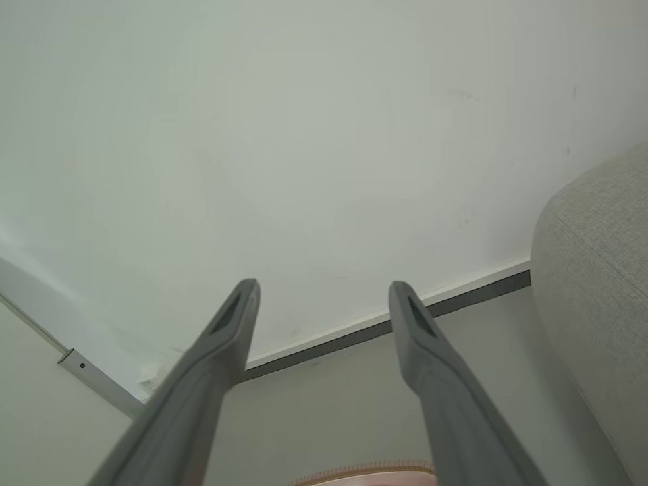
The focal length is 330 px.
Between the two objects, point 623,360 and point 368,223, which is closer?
point 623,360

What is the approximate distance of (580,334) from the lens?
0.305 metres

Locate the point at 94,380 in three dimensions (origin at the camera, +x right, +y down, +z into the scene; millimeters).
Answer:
(-588, 351, 811)

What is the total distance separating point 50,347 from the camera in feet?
2.532

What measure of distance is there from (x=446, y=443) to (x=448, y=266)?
0.694m

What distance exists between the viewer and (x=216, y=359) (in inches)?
3.08

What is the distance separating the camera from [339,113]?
59.1 centimetres

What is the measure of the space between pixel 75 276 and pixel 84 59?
537mm

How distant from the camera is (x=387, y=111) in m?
0.579

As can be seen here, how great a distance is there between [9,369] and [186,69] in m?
0.735

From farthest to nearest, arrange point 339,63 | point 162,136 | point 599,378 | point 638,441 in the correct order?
1. point 162,136
2. point 339,63
3. point 599,378
4. point 638,441

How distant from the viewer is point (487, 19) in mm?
501

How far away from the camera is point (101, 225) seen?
0.763 metres

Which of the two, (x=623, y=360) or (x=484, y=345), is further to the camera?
(x=484, y=345)

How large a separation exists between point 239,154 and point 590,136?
0.626 meters

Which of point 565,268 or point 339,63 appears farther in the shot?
point 339,63

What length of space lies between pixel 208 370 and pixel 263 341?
859 mm

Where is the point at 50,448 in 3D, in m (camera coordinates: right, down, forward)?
(-0.606, 0.453, 0.673)

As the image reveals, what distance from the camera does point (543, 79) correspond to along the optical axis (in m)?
0.527

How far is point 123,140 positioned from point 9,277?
0.599m

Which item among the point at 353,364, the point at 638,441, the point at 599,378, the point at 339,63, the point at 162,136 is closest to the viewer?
the point at 638,441

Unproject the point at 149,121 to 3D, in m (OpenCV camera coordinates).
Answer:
(-0.327, -0.228, 0.635)

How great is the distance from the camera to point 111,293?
86.5 cm
